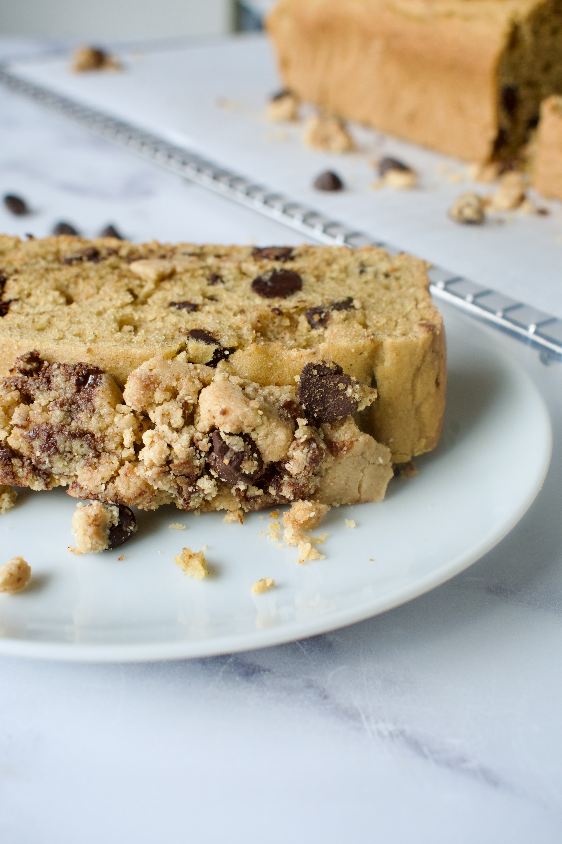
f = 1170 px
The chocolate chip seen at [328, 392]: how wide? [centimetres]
about 0.9 cm
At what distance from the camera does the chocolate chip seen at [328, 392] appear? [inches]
about 7.5 in
